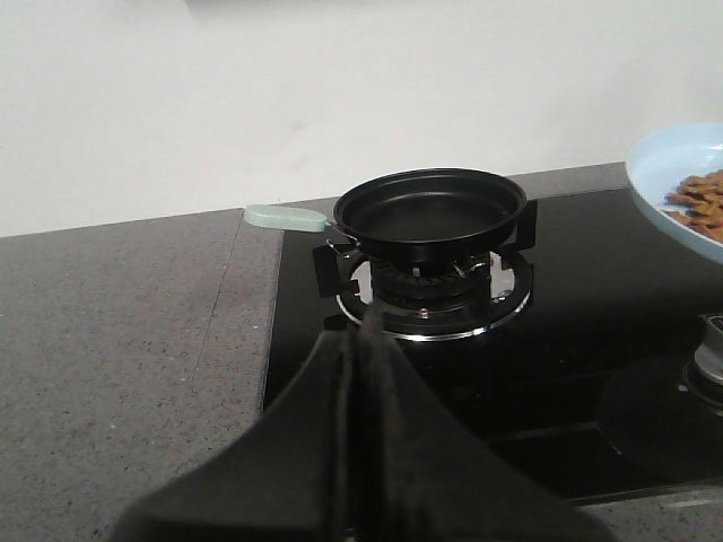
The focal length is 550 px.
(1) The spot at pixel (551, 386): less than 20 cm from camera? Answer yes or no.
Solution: No.
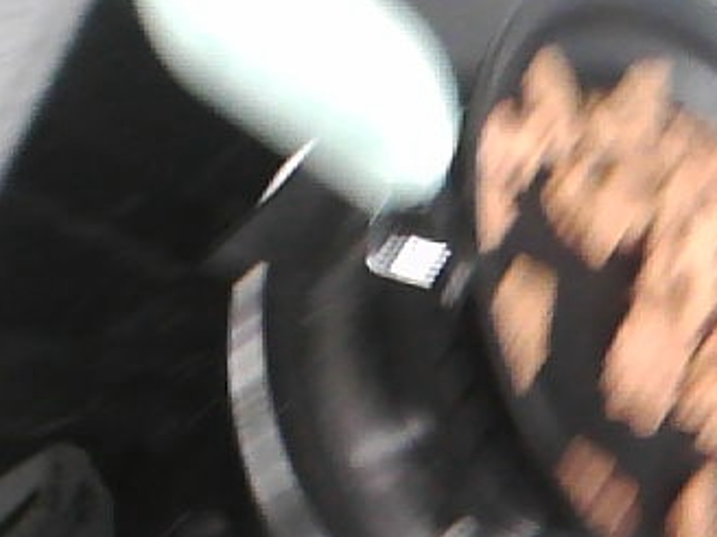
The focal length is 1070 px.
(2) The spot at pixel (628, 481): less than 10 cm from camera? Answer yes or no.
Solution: No.
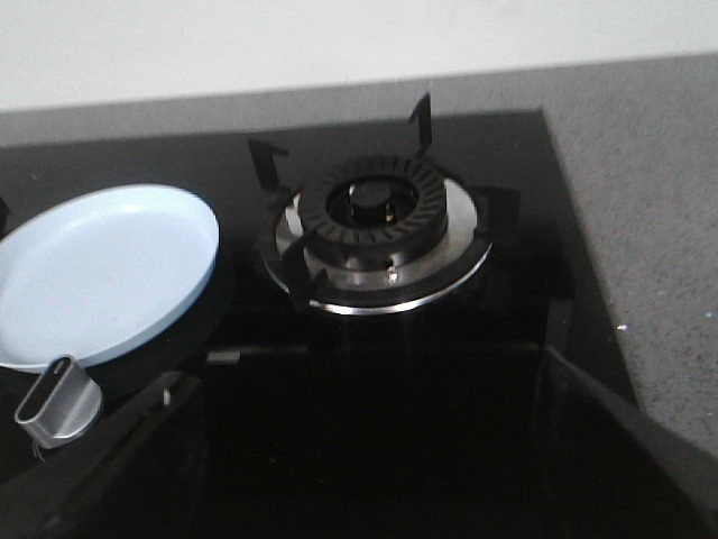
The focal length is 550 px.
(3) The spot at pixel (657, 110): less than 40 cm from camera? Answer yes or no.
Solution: No.
